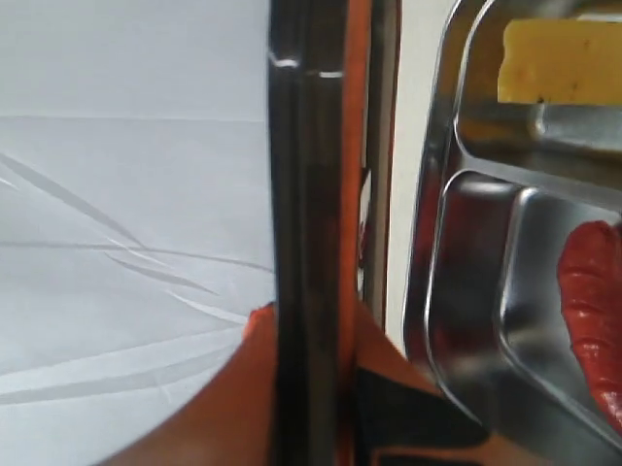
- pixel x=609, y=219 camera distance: 21.8 cm
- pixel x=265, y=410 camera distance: 7.2 cm
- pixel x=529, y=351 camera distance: 26.6 cm
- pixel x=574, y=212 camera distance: 24.0 cm
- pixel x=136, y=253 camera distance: 52.7 cm
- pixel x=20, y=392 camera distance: 51.4 cm
